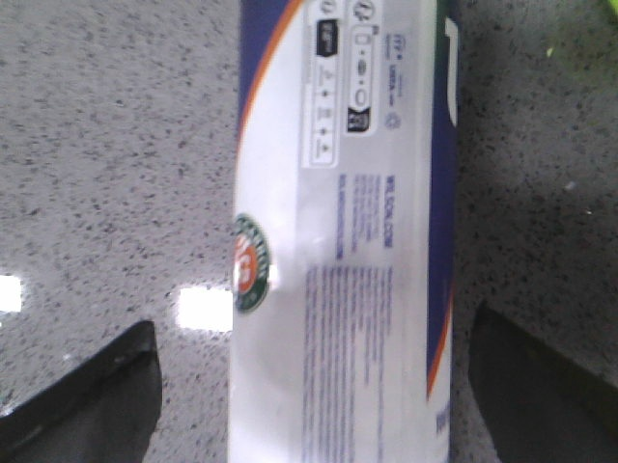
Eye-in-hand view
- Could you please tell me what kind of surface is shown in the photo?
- A grey, speckled, shiny surface
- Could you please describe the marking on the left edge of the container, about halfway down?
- It is a round, dark green emblem with a red center and light lettering around it.
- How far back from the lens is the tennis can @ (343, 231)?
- 10.9 cm
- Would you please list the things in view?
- A printed cylindrical container, two dark gripper fingers, a speckled surface and part of a yellow-green object
